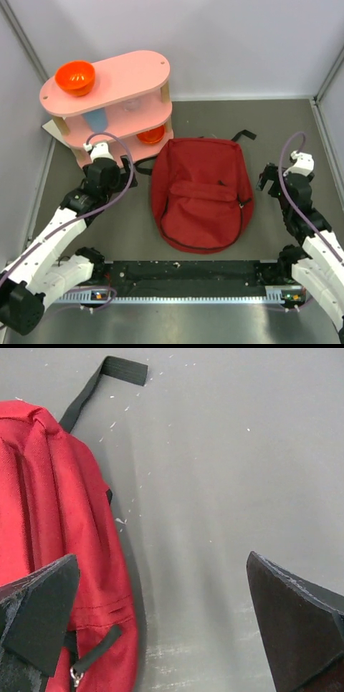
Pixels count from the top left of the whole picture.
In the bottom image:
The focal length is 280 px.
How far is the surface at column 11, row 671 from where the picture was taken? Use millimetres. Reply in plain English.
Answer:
The camera sees the surface at column 11, row 671 at a depth of 82 millimetres.
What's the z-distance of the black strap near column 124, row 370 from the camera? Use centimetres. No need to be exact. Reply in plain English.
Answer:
The z-distance from the camera to the black strap near column 124, row 370 is 35 centimetres.
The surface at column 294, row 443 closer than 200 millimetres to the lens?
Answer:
nope
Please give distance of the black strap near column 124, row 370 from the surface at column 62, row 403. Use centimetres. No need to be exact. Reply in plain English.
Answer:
The actual distance between the black strap near column 124, row 370 and the surface at column 62, row 403 is close to 9 centimetres.
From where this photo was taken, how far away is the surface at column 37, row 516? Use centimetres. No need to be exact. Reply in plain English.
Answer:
The surface at column 37, row 516 lies at roughly 22 centimetres from the camera.
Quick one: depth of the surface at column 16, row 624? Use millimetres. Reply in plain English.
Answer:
The distance from the camera to the surface at column 16, row 624 is 84 millimetres.
